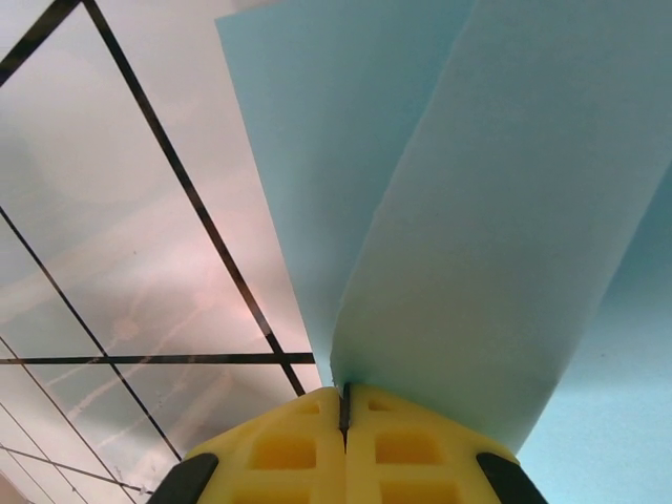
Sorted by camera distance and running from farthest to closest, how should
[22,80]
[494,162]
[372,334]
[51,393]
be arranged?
[51,393] → [22,80] → [372,334] → [494,162]

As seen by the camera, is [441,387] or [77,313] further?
[77,313]

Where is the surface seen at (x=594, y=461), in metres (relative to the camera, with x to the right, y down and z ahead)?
(0.056, 0.044, 0.088)

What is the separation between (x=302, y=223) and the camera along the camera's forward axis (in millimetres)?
92

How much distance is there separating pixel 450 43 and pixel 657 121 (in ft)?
0.099

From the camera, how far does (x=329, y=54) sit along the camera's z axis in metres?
0.071

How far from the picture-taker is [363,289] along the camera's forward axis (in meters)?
0.086

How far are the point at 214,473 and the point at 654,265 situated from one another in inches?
2.91

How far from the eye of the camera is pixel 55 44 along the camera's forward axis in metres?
0.098

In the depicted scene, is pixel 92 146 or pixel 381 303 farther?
pixel 92 146

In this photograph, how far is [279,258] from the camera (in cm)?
10.0

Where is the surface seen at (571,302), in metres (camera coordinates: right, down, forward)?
(0.041, 0.008, 0.072)

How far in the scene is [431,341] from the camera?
0.083 m

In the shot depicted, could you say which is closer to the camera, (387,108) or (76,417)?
(387,108)

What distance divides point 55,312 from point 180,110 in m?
0.133

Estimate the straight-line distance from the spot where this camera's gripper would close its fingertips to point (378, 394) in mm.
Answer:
13

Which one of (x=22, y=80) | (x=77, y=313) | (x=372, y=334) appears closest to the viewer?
(x=372, y=334)

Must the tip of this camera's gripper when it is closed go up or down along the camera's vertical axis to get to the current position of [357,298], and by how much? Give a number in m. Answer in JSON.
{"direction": "up", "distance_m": 0.026}

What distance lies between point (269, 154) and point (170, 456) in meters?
0.177

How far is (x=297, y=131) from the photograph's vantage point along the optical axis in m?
0.081

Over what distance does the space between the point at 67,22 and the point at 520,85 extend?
98mm

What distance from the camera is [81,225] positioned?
0.132 metres

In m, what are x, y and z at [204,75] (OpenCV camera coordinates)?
(-0.027, -0.037, 0.084)

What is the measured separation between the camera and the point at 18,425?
31.0cm

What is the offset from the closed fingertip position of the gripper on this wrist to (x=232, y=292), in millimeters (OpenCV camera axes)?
(-31, -24, 22)

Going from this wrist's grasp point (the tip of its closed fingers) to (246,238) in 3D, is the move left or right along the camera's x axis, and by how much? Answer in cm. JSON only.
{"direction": "left", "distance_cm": 2.4}

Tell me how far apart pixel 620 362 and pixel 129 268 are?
0.132m
